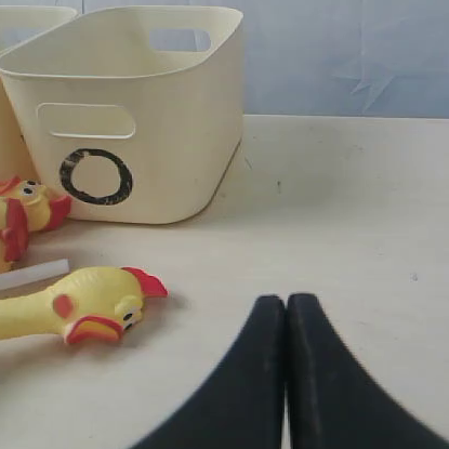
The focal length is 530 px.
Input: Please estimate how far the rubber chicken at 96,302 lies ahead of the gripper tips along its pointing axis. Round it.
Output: It's 20 cm.
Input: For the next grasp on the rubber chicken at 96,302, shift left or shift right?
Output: My answer: left.
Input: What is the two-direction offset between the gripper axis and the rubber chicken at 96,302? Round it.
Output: It's 12 cm to the left and 12 cm down in the gripper's frame.
